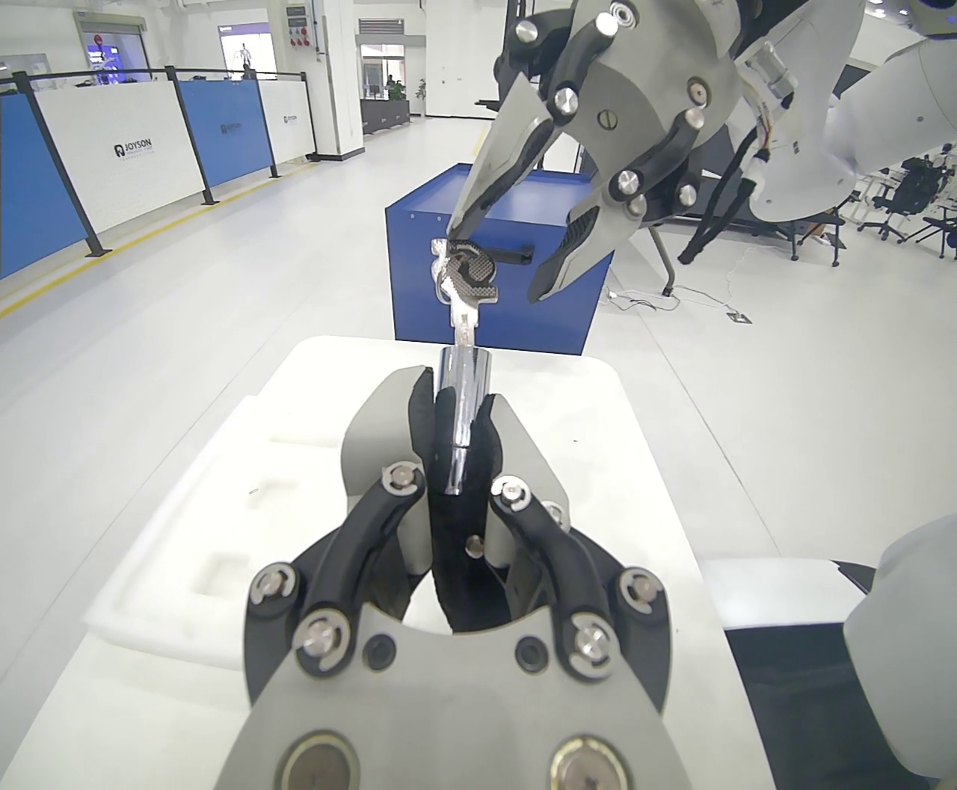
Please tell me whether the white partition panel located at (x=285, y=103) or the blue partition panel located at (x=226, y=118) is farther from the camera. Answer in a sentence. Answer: The white partition panel is more distant.
